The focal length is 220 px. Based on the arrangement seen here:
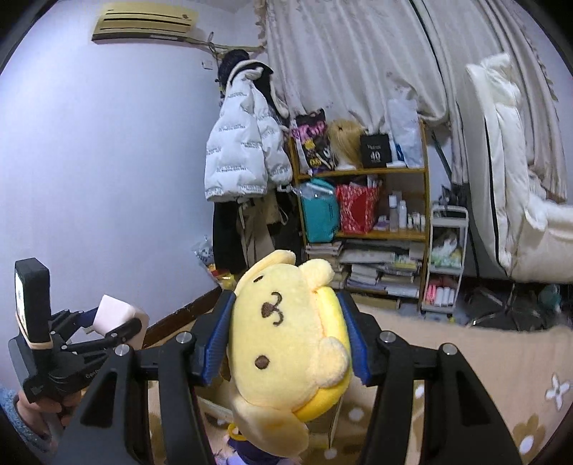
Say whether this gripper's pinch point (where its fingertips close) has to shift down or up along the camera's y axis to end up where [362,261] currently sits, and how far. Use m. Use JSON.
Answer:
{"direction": "down", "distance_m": 0.094}

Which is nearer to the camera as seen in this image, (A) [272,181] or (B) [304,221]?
(A) [272,181]

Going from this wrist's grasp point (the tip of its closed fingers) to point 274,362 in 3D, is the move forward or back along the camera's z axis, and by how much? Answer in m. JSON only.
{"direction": "back", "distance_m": 0.053}

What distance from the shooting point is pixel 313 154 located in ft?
3.53

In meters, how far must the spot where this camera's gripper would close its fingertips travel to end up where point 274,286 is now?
0.03

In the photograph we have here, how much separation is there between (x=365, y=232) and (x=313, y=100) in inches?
32.94

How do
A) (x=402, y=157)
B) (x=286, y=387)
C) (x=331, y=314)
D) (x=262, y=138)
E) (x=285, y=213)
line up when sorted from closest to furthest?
(x=286, y=387)
(x=331, y=314)
(x=402, y=157)
(x=262, y=138)
(x=285, y=213)

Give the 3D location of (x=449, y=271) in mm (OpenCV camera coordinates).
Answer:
(770, 161, 828)

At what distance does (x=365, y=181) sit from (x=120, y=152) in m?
1.33

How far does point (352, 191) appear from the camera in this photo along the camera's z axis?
1039 mm

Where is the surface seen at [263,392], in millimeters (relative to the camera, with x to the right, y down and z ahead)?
(-9, 61, 71)

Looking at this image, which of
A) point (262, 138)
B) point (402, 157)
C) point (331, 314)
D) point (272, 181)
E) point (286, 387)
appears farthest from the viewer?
point (272, 181)

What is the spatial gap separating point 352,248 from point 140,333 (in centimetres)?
113.0

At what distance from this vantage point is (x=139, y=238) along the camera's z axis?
1053 mm

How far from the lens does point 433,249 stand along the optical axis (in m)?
0.91

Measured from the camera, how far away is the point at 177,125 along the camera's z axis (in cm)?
115.4

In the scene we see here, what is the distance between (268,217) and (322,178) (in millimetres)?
381

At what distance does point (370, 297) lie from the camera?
1162mm

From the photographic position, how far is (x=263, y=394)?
7.0 centimetres

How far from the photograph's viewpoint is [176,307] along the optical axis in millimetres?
1258

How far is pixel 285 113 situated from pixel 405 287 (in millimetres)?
1232

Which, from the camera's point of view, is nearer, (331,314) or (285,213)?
(331,314)

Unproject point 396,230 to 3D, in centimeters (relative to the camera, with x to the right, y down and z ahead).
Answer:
(57.4, -3.3, 104.6)

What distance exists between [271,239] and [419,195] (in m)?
0.89

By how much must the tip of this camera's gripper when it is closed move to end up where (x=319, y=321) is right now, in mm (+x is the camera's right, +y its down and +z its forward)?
(13, -1, -41)

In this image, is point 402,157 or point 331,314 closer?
point 331,314

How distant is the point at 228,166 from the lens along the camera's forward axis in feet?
3.08
